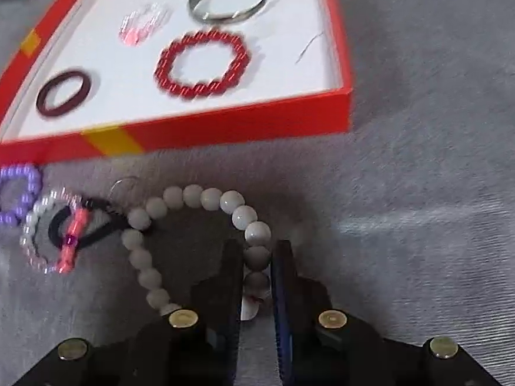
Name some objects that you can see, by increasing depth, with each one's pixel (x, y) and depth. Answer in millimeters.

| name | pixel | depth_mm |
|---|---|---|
| black hair tie | [117, 221] | 174 |
| red bead bracelet | [234, 74] | 207 |
| dark brown bracelet | [82, 93] | 234 |

